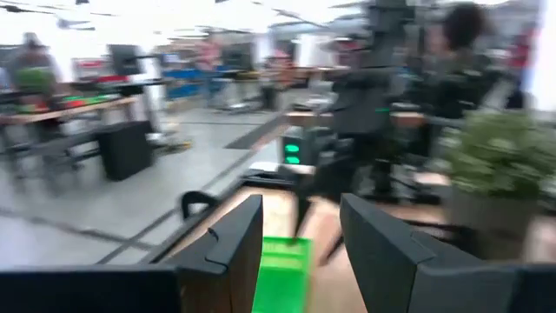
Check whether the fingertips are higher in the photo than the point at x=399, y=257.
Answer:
Yes.
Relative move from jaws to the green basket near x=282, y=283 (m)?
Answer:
The fingertips need to go 0.007 metres left, 0.273 metres down and 0.246 metres forward.
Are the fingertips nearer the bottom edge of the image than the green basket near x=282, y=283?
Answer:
No.
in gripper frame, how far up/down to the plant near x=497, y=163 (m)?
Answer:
The TCP, moving up or down in the gripper's own frame to center on the plant near x=497, y=163, needs to go 0.090 metres down.
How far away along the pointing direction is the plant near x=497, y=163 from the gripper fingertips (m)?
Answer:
0.285 metres or so.
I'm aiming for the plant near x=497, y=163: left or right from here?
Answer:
From what I can see, right.
